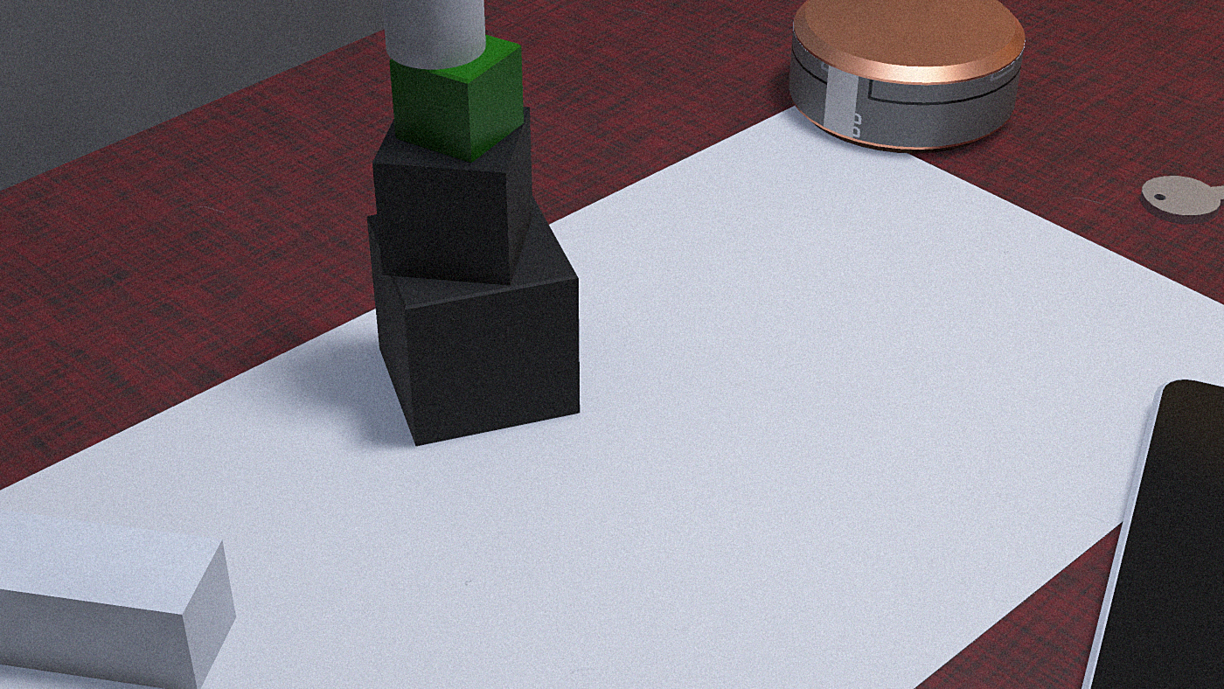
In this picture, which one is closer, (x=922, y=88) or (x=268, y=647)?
(x=268, y=647)

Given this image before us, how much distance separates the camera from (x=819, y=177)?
0.617 metres

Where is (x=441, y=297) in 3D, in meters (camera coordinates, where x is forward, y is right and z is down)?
(0.470, -0.046, -0.013)

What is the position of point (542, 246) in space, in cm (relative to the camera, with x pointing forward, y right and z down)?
(49.1, -2.0, -2.8)

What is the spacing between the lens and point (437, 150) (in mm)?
460

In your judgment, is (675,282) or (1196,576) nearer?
(1196,576)

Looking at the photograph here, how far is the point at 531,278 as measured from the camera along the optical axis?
1.567 feet

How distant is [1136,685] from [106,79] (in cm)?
67.0

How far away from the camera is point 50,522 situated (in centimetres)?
43.0

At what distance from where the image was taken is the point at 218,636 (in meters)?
0.430

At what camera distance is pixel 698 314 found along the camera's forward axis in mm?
549

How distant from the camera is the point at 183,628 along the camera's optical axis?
1.337ft

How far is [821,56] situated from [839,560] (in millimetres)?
230

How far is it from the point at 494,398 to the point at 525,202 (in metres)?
0.056

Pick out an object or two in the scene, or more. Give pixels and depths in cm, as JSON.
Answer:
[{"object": "block", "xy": [482, 343], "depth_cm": 48.1}, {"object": "can", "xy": [906, 71], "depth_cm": 60.9}]

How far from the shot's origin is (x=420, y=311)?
18.46 inches

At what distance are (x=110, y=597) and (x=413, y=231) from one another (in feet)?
0.413

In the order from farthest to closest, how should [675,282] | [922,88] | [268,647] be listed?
[922,88]
[675,282]
[268,647]
